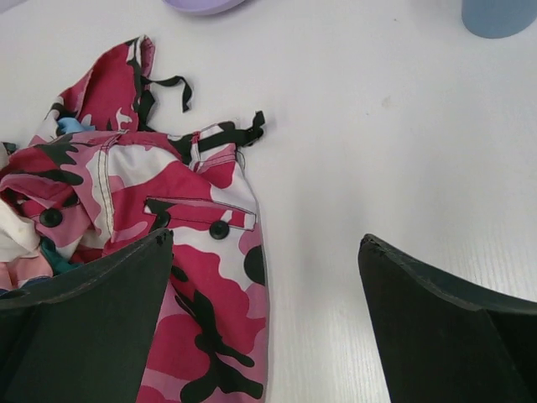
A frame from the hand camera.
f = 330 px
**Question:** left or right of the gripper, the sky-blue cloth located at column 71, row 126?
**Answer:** Left.

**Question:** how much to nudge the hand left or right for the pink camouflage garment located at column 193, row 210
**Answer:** 2.9 in left.

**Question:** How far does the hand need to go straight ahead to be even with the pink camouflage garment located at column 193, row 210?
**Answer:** 4.8 in.

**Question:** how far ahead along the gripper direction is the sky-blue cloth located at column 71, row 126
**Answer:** 9.8 in.

